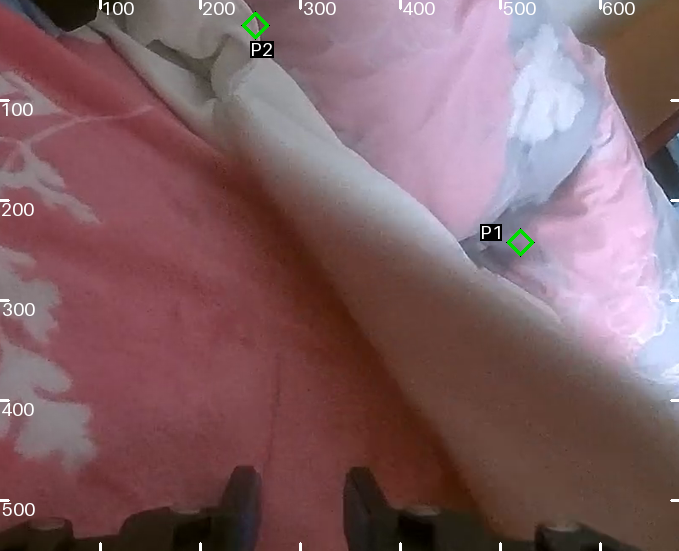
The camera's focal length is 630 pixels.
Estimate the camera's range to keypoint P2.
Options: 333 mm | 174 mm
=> 333 mm
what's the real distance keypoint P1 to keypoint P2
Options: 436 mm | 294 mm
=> 436 mm
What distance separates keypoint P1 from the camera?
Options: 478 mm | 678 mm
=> 678 mm
